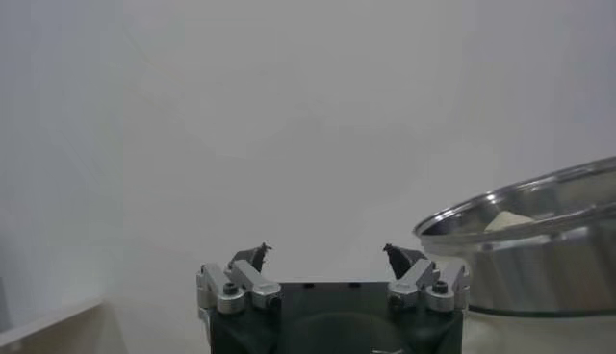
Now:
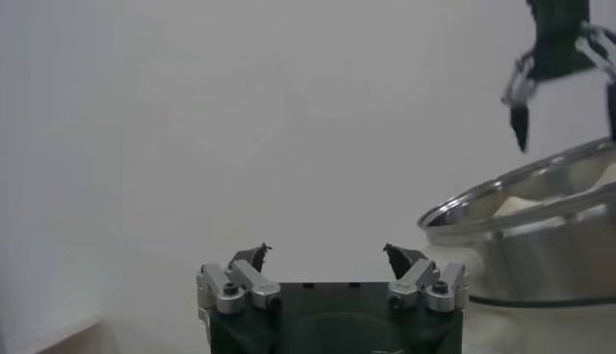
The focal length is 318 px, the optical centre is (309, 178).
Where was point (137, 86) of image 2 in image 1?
[149, 78]
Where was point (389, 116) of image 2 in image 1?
[392, 125]
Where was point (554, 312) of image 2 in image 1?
[534, 321]
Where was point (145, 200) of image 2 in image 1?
[150, 190]
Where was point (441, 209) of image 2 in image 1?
[436, 218]
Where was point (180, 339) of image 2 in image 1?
[176, 326]
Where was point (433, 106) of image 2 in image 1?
[436, 118]
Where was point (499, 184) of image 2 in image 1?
[492, 198]
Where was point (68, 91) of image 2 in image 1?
[82, 79]
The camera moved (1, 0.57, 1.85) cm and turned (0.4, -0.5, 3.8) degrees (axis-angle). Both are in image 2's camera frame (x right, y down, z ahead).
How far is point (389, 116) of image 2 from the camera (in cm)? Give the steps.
Match in image 1: (392, 125)
Lens distortion: small
With the camera's turn undone = (392, 125) rotated by (-0.4, 0.5, -3.8) degrees = (391, 122)
Disparity in y = 122 − 116 = 6 px, too small to triangulate
Estimated depth ≈ 57.0 cm
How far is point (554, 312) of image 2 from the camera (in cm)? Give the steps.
Match in image 1: (534, 321)
Lens distortion: small
With the camera's turn undone = (534, 321) rotated by (-0.4, 0.5, -3.8) degrees = (548, 309)
Disparity in x = 548 − 554 = -6 px, too small to triangulate
Estimated depth ≈ 22.5 cm
